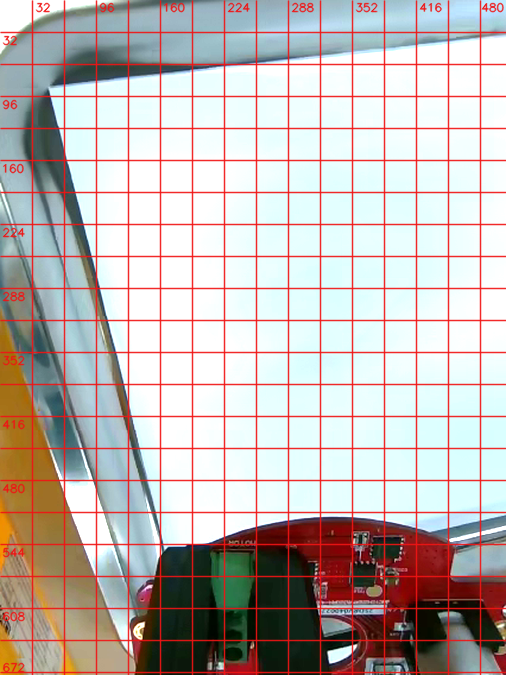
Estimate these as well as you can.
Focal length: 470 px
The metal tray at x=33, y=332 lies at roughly 132 mm from the camera.
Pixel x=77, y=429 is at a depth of 146 mm.
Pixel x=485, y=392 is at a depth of 207 mm.
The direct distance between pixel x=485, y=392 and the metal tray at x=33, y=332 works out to 183 mm.
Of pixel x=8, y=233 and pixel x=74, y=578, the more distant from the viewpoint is pixel x=74, y=578.
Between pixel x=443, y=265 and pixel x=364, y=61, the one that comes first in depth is pixel x=364, y=61.
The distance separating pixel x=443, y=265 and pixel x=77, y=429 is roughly 145 mm.
